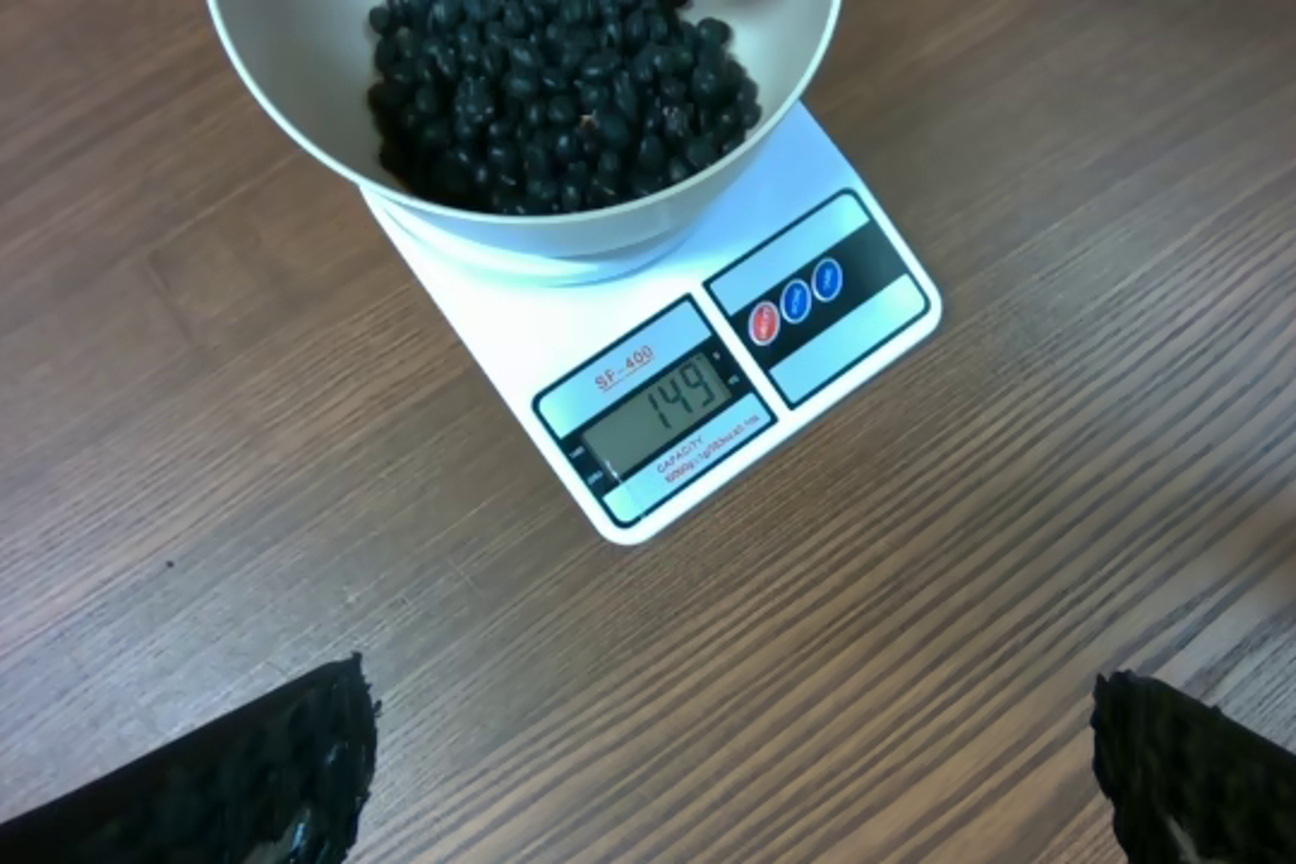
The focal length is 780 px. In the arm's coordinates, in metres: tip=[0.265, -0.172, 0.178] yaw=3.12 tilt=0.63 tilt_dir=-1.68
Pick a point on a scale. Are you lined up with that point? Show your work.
Scale: pixel (668, 351)
Where the gripper would land, going straight down: (715, 617)
Error right in the image ≈ -0.019 m
Error up in the image ≈ 0.092 m
Image right, in the arm's axes = (cos(yaw), sin(yaw)) = (cos(3.12), sin(3.12)) = (-1.000, 0.022)
Image up, in the arm's axes = (-sin(yaw), cos(yaw)) = (-0.022, -1.000)
Move = error right × image right + error up × image up = -0.019 × (-1.000, 0.022) + 0.092 × (-0.022, -1.000) = (0.017, -0.092) m
New position = tip + move = (0.265, -0.172) + (0.017, -0.092) = (0.282, -0.264) m
Distance to move = √(0.017² + (-0.092)²) = 0.094 m
Lined up (within 0.02 m)? 0.094 ≥ 0.02, so no
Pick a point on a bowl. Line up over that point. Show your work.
Bowl: pixel (301, 44)
Where the gripper would land, going straight down: (715, 617)
Error right in the image ≈ -0.125 m
Error up in the image ≈ 0.163 m
Image right, in the arm's axes = (cos(yaw), sin(yaw)) = (cos(3.12), sin(3.12)) = (-1.000, 0.022)
Image up, in the arm's axes = (-sin(yaw), cos(yaw)) = (-0.022, -1.000)
Move = error right × image right + error up × image up = -0.125 × (-1.000, 0.022) + 0.163 × (-0.022, -1.000) = (0.121, -0.166) m
New position = tip + move = (0.265, -0.172) + (0.121, -0.166) = (0.386, -0.338) m
Distance to move = √(0.121² + (-0.166)²) = 0.205 m
Lined up before moving (within 0.02 m)? 0.205 ≥ 0.02, so no
